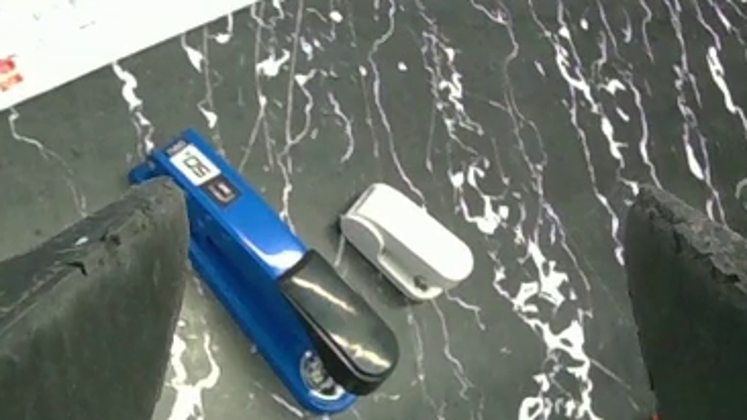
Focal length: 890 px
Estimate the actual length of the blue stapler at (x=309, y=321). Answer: 14.1 cm
